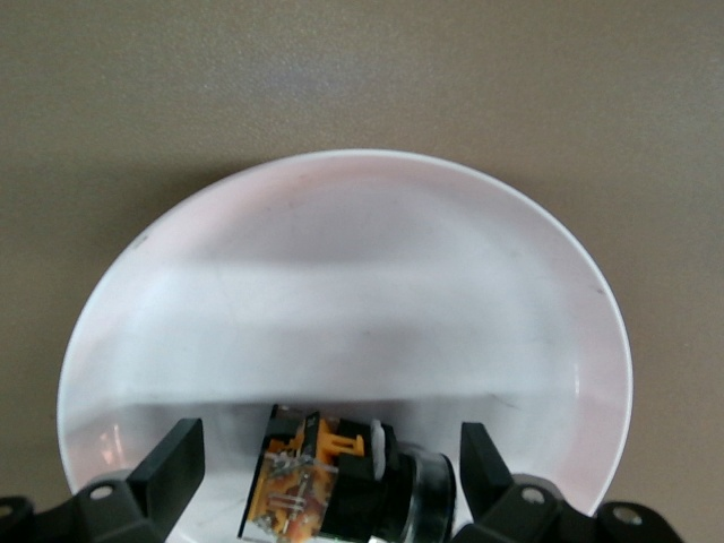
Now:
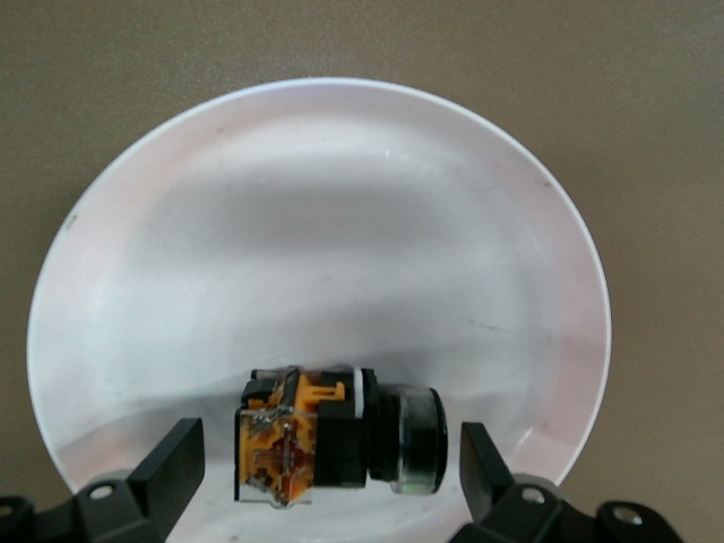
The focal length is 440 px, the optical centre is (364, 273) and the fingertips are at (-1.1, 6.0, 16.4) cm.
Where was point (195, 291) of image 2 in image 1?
[235, 319]
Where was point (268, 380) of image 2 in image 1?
[290, 421]
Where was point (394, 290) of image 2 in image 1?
[427, 353]
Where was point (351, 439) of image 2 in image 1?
[365, 498]
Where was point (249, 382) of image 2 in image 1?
[271, 420]
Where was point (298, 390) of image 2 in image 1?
[318, 437]
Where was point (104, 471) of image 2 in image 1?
[106, 469]
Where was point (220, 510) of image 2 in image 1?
[209, 534]
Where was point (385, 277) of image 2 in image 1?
[421, 340]
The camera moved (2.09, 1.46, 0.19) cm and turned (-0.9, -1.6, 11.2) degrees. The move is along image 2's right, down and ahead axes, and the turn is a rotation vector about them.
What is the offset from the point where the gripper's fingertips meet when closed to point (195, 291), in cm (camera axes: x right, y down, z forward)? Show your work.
In image 1: (235, 319)
Lens distortion: small
Without the rotation = (235, 319) rotated by (0.9, 1.6, -11.2) degrees = (259, 334)
Parallax in x = 259 - 195 = 64 px
Pixels from centre = 259 - 364 = -105 px
Depth = (focal length * move right - pixels from centre * move ahead) / parallax = (440 * 2.09 - (-105) * 0.19) / 64 = (919.6 - (-19.95)) / 64 = 939.55 / 64 = 14.7 cm
Right of the camera = (x - centre x) * depth / focal length = (195 - 364) * 14.7 / 440 = -5.6 cm
Down from the camera = (y - centre y) * depth / focal length = (291 - 273) * 14.7 / 440 = 0.6 cm
Offset = (right, down, depth) - fingertips = (-5.6, 0.6, 14.7) - (-1.1, 6.0, 16.4) = (-4.5, -5.4, -1.7) cm
Would closing now pinch that exact spot? no
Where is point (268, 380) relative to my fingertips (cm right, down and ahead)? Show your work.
In image 1: (290, 421)
Lens distortion: small
Without the rotation = (290, 421) rotated by (0.9, 1.6, -11.2) degrees = (332, 423)
Parallax in x = 332 - 268 = 64 px
Pixels from centre = 332 - 364 = -32 px
Depth = (focal length * move right - pixels from centre * move ahead) / parallax = (440 * 2.09 - (-32) * 0.19) / 64 = (919.6 - (-6.08)) / 64 = 925.68 / 64 = 14.5 cm
Right of the camera = (x - centre x) * depth / focal length = (268 - 364) * 14.5 / 440 = -3.2 cm
Down from the camera = (y - centre y) * depth / focal length = (380 - 273) * 14.5 / 440 = 3.5 cm
Offset = (right, down, depth) - fingertips = (-3.2, 3.5, 14.5) - (-1.1, 6.0, 16.4) = (-2.1, -2.5, -1.9) cm
Would closing now pinch that exact spot? no
